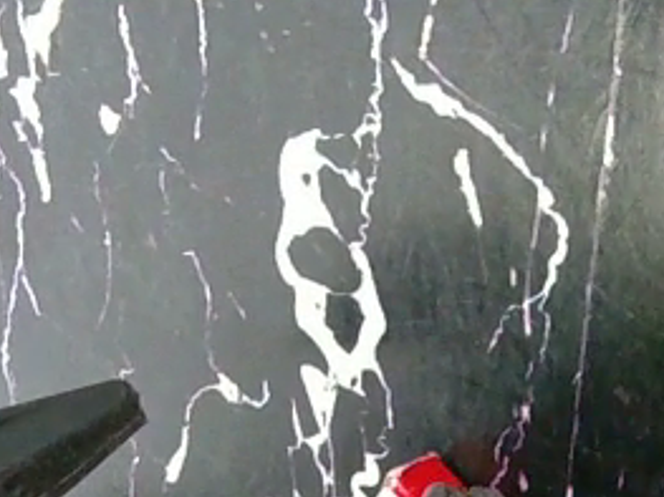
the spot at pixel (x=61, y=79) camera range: 21.8 centimeters
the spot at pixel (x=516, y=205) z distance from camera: 13.9 centimeters
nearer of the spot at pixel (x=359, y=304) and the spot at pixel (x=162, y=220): the spot at pixel (x=359, y=304)
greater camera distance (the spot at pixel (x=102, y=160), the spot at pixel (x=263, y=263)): the spot at pixel (x=102, y=160)
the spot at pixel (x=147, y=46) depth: 19.3 centimeters
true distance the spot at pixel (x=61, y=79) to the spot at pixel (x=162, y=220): 3.9 centimeters
